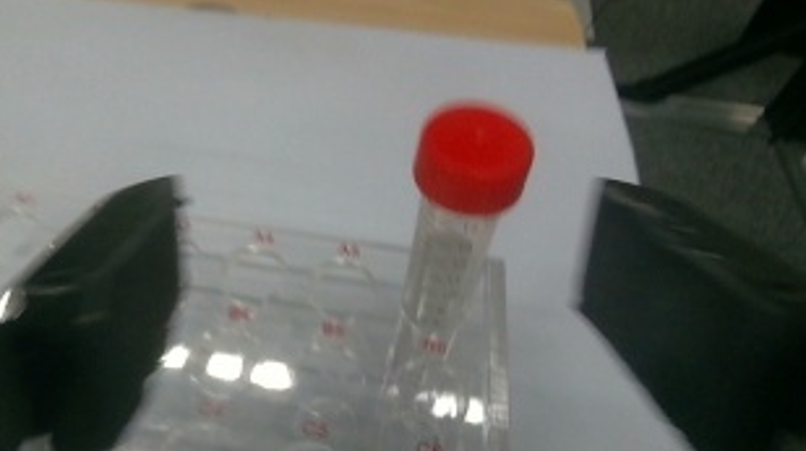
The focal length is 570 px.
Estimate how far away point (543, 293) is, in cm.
22.5
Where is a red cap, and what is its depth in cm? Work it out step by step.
Position in the image: (473, 160)
Endpoints: (419, 140), (526, 176)
Size in pixels = sqrt((526 - 419)^2 + (176 - 140)^2) = 113 px
Physical size ≈ 2.0 cm
Depth = focal length * physical size / size in pixels = 570 * 2.0 / 113 = 10.1 cm
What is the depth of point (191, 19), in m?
0.345
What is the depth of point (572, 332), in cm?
21.4
